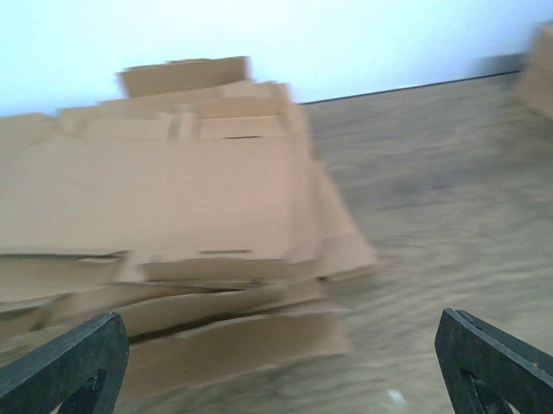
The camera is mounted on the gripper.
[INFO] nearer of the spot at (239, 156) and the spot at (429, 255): spot at (429, 255)
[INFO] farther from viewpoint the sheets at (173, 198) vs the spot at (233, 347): sheets at (173, 198)
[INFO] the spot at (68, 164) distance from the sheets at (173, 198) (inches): 6.0
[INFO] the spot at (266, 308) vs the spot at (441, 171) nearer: spot at (266, 308)
